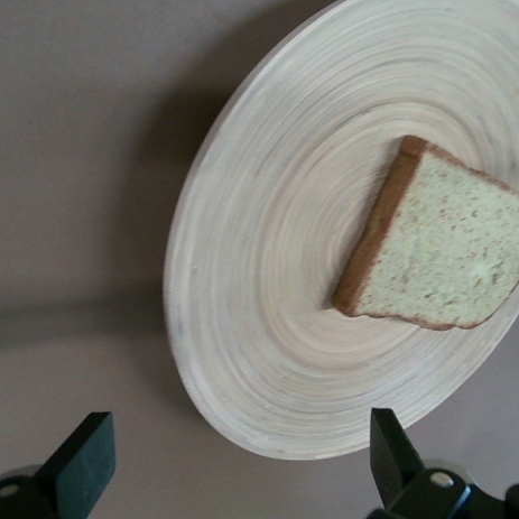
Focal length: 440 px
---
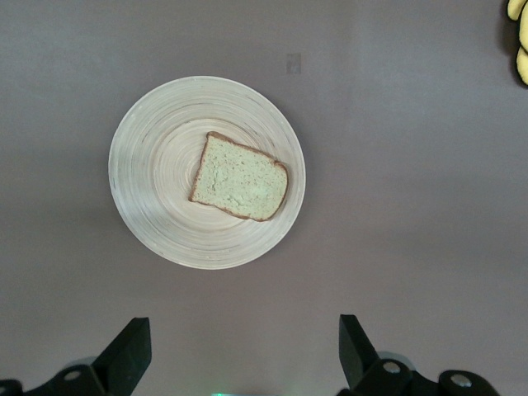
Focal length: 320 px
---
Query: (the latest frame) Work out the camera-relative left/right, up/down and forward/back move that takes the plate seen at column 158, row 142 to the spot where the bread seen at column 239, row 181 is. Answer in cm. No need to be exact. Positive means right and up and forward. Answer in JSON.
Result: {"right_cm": 13, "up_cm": -6, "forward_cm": 0}
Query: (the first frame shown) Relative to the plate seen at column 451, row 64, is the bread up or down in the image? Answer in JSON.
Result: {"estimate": "down"}
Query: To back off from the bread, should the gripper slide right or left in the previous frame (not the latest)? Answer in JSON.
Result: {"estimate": "left"}
